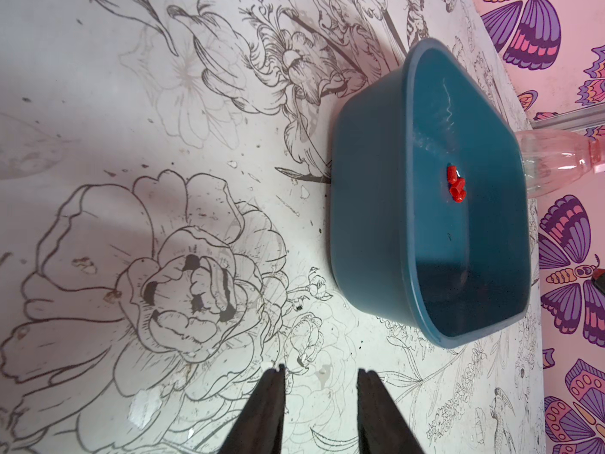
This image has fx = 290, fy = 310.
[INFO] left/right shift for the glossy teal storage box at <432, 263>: 10.1 cm to the right
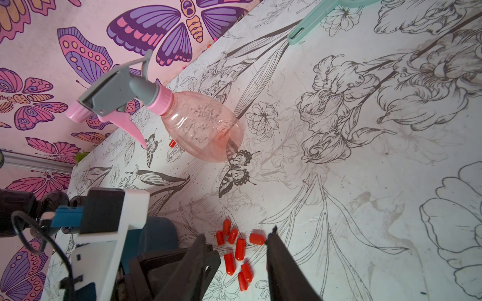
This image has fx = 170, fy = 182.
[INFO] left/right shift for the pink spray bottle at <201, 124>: 4.5 cm to the left
